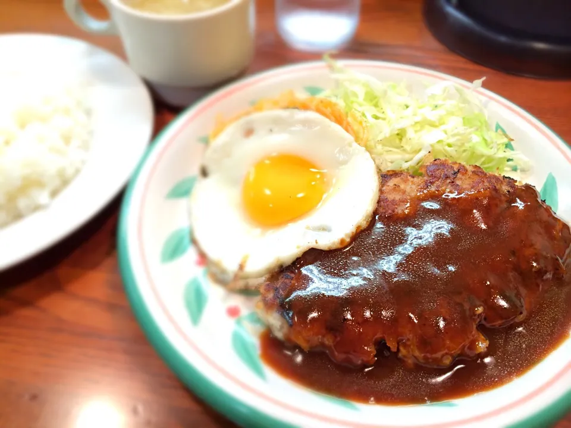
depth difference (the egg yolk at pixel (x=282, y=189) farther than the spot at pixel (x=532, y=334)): 42 mm.
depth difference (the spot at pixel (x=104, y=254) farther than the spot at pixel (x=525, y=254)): 48 mm.
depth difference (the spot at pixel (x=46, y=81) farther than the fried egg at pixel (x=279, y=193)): 66 mm.
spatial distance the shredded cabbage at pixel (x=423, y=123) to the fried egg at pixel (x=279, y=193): 84 mm.
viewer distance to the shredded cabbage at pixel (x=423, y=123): 297 mm.
